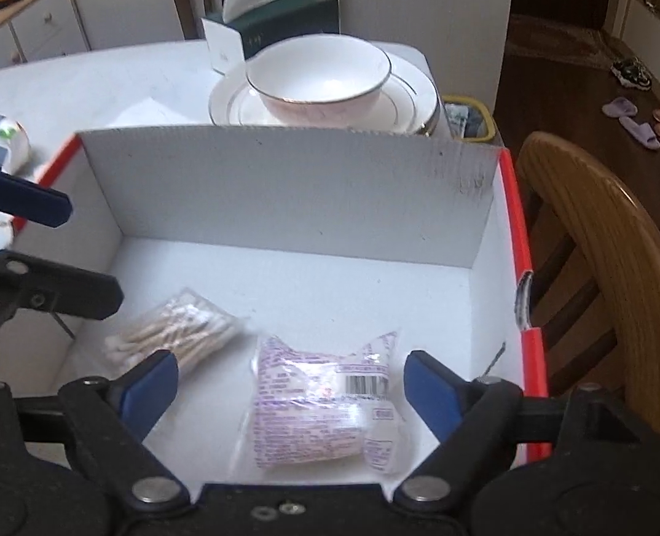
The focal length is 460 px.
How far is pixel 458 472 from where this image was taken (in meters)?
0.063

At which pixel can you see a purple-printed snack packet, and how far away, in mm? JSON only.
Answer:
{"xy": [322, 400], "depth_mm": 217}

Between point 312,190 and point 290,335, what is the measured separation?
0.093m

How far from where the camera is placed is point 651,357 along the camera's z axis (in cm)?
27.0

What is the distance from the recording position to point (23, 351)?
0.770ft

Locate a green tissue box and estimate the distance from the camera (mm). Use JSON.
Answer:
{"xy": [273, 23], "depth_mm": 455}

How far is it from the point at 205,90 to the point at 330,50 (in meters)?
0.193

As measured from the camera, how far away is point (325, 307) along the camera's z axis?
305 mm

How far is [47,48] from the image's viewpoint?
1.018 m

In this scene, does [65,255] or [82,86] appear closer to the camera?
[65,255]

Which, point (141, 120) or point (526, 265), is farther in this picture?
point (141, 120)

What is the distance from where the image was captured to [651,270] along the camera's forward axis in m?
0.283

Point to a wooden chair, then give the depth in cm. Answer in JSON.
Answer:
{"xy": [623, 274], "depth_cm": 31.7}

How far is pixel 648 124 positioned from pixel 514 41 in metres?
0.882

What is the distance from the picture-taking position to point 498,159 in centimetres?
24.1

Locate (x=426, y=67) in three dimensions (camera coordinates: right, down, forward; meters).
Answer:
(0.120, -0.239, 0.507)

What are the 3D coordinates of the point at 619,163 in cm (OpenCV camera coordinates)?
(116.7, -40.2, 153.6)

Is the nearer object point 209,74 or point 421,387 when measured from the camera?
point 421,387

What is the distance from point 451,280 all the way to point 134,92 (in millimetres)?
445

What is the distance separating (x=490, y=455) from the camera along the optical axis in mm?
69
